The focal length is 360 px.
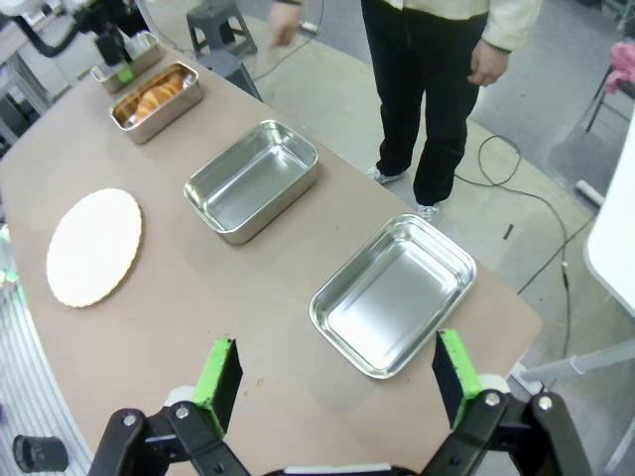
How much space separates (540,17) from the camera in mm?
2139

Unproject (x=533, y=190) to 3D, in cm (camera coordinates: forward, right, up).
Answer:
(148.4, 102.6, 25.9)

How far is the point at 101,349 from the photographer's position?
46.4 cm

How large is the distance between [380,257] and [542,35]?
279.0 centimetres

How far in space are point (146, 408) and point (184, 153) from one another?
43.6cm

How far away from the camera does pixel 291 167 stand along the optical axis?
0.56m

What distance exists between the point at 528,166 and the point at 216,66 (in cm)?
156.9

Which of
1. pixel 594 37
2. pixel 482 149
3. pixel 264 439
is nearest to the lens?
pixel 264 439

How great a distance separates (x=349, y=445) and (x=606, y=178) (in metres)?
1.96

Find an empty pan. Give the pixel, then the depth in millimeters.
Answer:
(391,297), 452 millimeters

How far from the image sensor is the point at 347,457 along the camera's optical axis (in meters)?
0.37

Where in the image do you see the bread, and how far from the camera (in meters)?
(157, 92), 0.639 meters

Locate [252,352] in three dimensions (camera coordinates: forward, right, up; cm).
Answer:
(44.2, -8.5, -13.8)

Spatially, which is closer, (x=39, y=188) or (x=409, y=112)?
(x=39, y=188)

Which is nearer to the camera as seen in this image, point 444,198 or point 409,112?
point 409,112

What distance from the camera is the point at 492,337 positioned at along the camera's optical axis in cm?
41.2

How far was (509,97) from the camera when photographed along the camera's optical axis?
5.772ft

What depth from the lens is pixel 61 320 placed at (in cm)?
49.4

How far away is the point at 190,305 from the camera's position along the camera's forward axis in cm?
47.9
